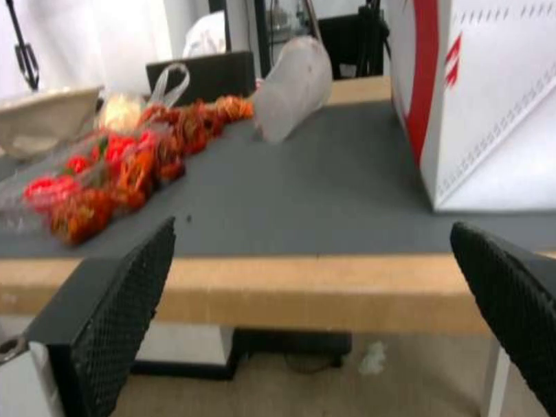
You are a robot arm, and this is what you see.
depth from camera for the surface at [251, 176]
0.35 m
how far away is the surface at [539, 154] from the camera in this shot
0.21 m
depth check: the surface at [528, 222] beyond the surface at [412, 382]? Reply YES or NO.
NO
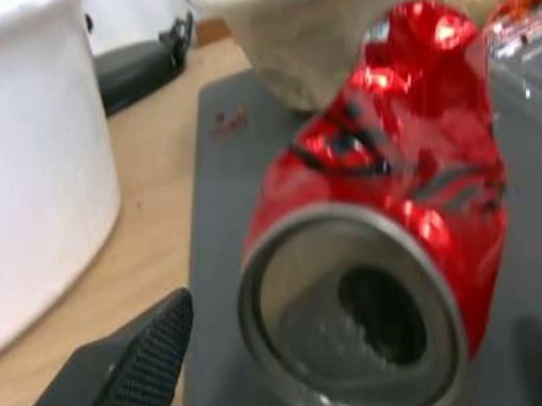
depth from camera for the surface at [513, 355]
0.11 m
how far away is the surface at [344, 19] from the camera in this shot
0.23 m
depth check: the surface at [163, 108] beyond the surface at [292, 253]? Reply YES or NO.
YES
